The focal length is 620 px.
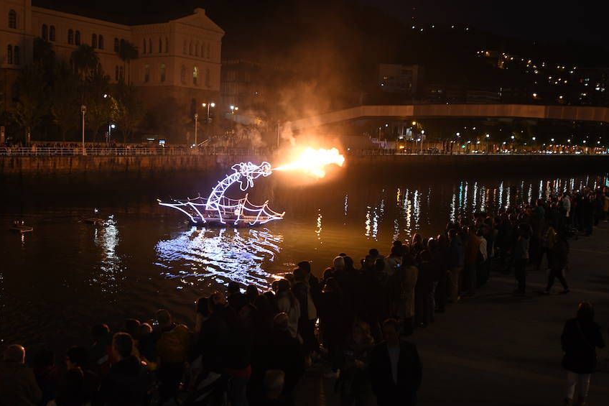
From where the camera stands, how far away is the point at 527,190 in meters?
75.9

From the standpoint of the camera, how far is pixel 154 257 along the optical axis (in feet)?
86.6

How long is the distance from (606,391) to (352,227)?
96.0 ft

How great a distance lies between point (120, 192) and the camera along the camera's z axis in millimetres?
52307

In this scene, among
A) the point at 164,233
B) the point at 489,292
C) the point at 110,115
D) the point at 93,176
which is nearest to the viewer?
the point at 489,292

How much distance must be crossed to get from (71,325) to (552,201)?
62.0 ft

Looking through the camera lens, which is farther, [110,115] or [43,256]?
[110,115]

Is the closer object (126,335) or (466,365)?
(126,335)

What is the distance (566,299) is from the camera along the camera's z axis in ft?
44.5

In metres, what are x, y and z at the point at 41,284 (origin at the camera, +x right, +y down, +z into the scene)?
(-9.23, 2.84, 21.46)

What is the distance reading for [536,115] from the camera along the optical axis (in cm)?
6192

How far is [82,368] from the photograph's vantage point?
6.81 m

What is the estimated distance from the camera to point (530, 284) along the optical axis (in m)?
14.9

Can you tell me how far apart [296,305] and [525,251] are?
7.10 meters

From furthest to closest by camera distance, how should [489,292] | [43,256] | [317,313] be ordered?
[43,256] > [489,292] > [317,313]

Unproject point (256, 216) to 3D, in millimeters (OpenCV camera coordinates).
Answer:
(-2942, 828, 37282)

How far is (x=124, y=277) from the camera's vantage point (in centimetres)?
2269

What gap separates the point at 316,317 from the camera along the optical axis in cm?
948

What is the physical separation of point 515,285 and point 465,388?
276 inches

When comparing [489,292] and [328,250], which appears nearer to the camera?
[489,292]

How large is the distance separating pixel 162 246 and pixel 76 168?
26.1 metres

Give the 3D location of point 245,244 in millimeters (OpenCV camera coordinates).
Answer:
(-2899, 2037, 30061)

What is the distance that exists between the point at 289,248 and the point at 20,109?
45.0 metres
